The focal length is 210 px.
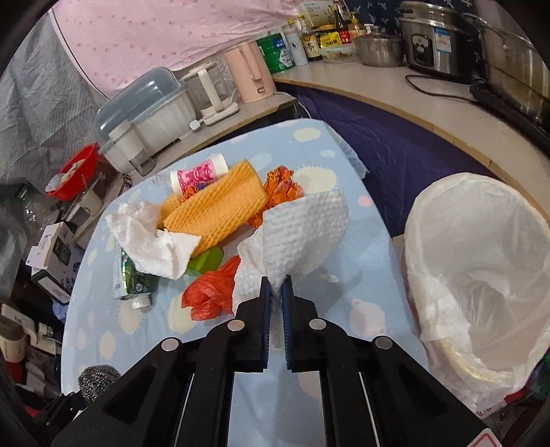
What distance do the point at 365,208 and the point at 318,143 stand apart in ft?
0.542

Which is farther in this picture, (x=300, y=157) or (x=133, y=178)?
(x=133, y=178)

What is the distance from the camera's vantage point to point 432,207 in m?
0.197

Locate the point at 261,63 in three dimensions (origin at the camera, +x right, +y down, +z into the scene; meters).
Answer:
(-0.056, -0.599, 0.589)

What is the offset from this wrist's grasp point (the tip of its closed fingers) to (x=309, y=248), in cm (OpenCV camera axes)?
(1.8, -2.6, -0.5)

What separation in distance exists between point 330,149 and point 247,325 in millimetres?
319

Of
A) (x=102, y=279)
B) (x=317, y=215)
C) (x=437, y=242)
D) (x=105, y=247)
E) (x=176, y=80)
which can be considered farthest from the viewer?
(x=176, y=80)

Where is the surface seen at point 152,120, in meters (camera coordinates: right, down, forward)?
(-0.424, -0.375, 0.562)

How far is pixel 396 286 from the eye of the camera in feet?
0.584

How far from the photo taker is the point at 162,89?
54.9cm

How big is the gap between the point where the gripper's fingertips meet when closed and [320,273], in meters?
0.091

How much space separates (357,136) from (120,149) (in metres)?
0.755

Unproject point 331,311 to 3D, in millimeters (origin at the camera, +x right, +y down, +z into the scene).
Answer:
(51, 74, 184)

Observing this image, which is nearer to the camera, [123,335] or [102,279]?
[123,335]

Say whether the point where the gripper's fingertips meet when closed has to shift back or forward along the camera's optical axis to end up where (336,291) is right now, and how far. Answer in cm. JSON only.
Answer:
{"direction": "forward", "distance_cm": 6.5}

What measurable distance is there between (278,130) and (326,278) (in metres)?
0.330

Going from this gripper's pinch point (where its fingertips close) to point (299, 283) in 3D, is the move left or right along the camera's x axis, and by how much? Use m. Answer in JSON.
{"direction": "right", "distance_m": 0.022}

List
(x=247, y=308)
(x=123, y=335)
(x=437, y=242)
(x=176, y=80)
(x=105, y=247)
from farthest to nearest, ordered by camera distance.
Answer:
(x=176, y=80), (x=105, y=247), (x=437, y=242), (x=123, y=335), (x=247, y=308)

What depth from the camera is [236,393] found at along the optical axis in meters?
0.155

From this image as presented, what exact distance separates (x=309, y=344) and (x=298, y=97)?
89.2cm

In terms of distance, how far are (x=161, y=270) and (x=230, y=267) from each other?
0.245ft

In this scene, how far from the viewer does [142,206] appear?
0.256 m

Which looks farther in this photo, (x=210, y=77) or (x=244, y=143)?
(x=210, y=77)

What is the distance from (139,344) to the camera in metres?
0.210

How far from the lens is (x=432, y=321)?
120 mm

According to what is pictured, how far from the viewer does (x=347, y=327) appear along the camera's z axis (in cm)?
17.1

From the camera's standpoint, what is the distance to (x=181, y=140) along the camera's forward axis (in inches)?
26.91
